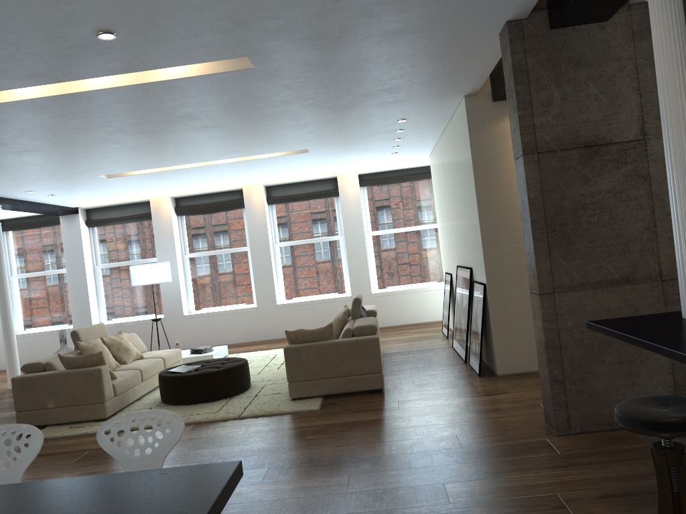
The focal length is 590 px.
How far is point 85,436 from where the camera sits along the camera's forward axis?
5833mm

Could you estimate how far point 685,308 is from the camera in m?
3.05

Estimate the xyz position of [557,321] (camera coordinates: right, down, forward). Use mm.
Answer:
(1536, 463, 4250)

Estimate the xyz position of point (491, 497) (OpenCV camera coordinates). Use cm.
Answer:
(84, 137, 338)

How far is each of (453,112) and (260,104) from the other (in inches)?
100

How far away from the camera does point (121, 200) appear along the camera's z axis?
11251mm

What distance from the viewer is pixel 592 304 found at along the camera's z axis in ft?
13.9

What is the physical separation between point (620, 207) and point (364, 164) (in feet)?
21.2

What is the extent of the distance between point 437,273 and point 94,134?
7239 millimetres

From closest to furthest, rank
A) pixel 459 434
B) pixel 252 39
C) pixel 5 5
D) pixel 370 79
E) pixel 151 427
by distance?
pixel 5 5
pixel 252 39
pixel 459 434
pixel 370 79
pixel 151 427

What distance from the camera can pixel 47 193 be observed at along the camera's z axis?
9375 millimetres

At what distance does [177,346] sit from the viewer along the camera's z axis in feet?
38.0

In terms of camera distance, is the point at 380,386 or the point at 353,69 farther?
the point at 380,386

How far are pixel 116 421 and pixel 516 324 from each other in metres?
4.50

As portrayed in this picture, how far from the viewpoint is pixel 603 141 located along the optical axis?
422cm

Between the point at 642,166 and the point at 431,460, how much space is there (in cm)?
254

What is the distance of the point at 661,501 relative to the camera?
249 centimetres

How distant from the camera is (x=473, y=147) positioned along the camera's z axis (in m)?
6.29

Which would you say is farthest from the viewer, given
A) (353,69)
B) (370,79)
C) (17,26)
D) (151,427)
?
(151,427)

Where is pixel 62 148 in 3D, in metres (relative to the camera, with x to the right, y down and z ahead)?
(-3.07, -1.19, 6.50)

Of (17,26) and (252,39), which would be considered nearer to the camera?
(17,26)

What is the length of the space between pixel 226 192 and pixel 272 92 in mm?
6678

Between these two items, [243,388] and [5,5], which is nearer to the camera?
[5,5]
